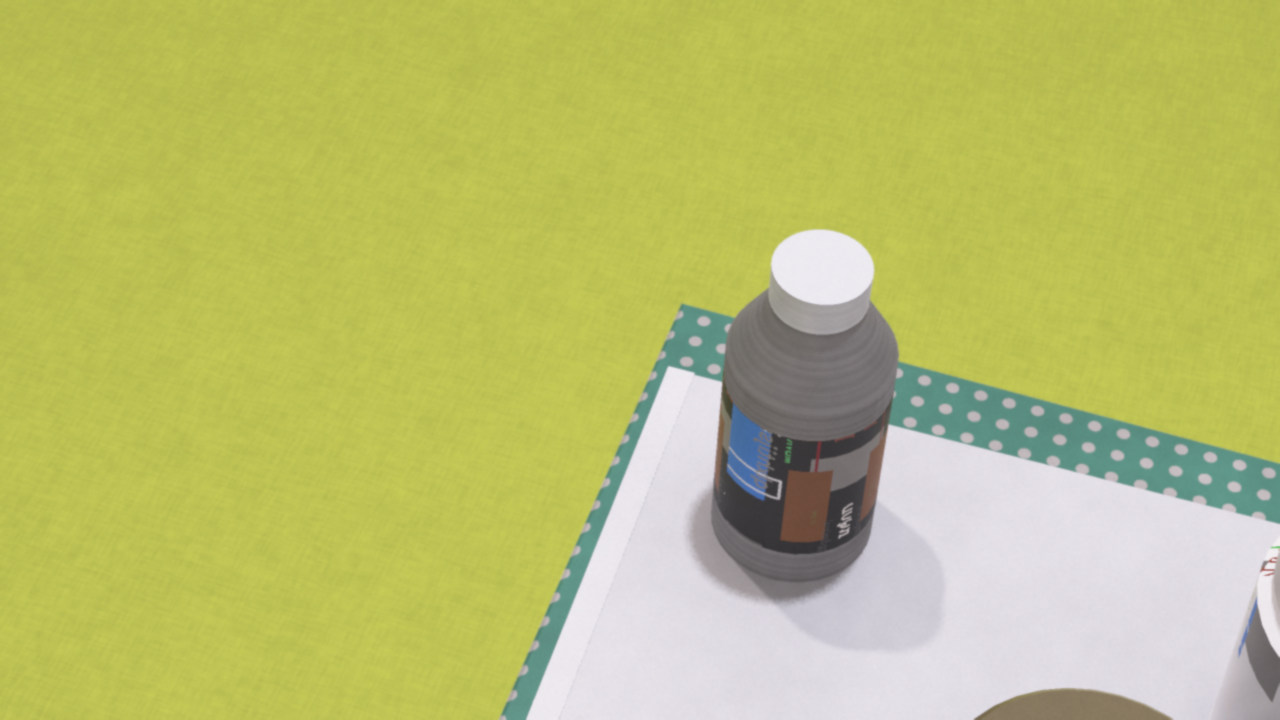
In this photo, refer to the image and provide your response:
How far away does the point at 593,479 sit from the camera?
2099 millimetres

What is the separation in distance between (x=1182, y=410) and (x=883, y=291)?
0.264 meters

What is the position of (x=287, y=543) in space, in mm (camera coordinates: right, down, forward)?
(-268, 139, 2048)

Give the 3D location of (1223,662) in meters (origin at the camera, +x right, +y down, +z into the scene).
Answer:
(0.183, 0.095, 0.847)

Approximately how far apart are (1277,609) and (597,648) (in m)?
0.213

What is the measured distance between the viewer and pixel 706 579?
33.93 inches

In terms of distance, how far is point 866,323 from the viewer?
2.621 feet

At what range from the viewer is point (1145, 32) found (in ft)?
8.084

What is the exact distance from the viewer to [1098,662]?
846 millimetres

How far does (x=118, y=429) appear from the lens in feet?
6.941

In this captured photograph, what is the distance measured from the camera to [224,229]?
2262mm

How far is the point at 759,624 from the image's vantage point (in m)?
0.851

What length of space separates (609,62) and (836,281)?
1647 mm

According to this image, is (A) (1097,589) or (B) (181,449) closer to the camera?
(A) (1097,589)

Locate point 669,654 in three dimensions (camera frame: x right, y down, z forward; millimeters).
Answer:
(9, 92, 842)

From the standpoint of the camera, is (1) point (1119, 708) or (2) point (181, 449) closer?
(1) point (1119, 708)

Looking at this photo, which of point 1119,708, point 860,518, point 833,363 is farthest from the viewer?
point 860,518

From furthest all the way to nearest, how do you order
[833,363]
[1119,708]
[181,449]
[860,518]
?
1. [181,449]
2. [860,518]
3. [833,363]
4. [1119,708]

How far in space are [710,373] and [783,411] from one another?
480mm

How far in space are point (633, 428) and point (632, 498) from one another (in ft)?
1.231

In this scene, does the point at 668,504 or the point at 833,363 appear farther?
the point at 668,504

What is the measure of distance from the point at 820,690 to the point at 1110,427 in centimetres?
46.8

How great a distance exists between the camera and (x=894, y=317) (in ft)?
7.290
